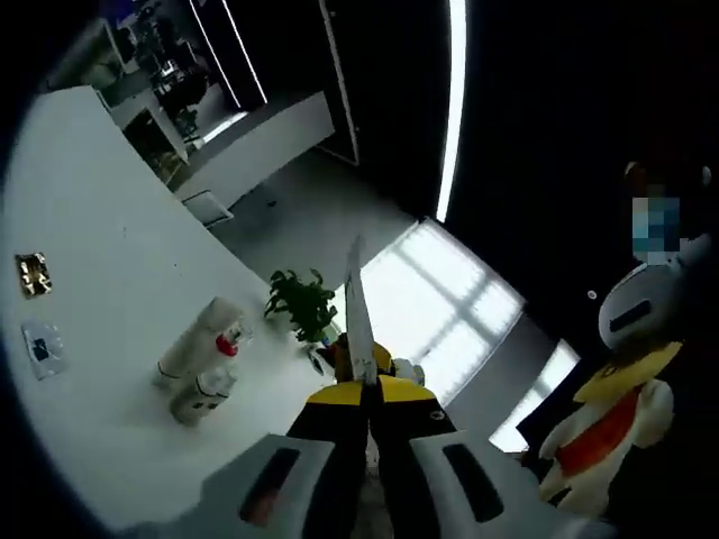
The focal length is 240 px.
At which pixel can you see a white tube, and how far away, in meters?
[200, 337], 0.238 meters

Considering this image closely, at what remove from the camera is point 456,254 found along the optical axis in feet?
9.33

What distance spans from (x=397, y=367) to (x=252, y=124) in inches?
122.05

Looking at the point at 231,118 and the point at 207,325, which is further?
the point at 231,118

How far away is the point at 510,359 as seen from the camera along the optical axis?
2.15 metres

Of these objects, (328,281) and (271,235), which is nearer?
(328,281)

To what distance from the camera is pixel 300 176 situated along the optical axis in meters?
3.59

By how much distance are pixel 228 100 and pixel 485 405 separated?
7.82m

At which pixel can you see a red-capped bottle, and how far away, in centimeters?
[228, 341], 28.7 centimeters

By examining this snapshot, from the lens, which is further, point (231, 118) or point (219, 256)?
point (231, 118)

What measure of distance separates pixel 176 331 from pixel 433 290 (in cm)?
261.5

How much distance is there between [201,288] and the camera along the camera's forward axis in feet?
1.97

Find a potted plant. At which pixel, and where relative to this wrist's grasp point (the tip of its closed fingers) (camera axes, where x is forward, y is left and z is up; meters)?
(301, 301), offset (0.909, 0.281, -0.097)

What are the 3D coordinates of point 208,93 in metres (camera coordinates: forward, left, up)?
(3.712, 3.916, 4.380)

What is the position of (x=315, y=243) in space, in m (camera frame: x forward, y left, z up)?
(3.027, 0.644, 0.331)

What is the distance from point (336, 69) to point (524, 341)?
3860 mm

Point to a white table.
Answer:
[101,337]

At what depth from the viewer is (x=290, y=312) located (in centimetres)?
101.3

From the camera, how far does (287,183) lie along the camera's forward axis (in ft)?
11.61

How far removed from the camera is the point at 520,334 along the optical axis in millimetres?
2256

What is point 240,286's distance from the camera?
101.9cm
